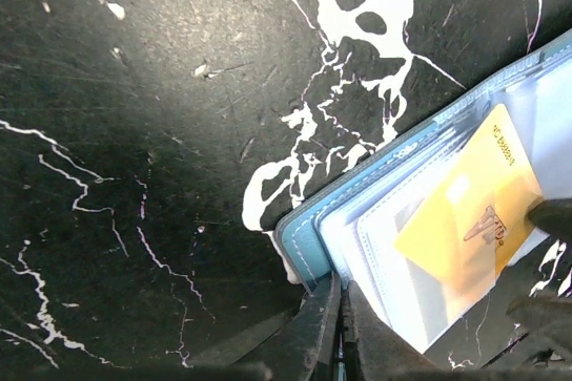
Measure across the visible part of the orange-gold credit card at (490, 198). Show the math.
Real size ≈ 5.5 cm
Opposite edges: (433, 276), (525, 153)
Size in pixels = √((525 - 433)² + (276 - 153)²) = 154 px
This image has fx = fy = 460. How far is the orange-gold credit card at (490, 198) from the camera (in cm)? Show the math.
Distance from the camera = focal length × real size / size in pixels = 460 × 5.5 / 154 = 16.4 cm
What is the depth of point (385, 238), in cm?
14.1
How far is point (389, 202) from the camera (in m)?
0.135
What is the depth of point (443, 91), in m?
0.135
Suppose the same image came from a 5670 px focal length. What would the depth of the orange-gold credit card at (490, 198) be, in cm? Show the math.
Distance from the camera = focal length × real size / size in pixels = 5670 × 5.5 / 154 = 202.5 cm
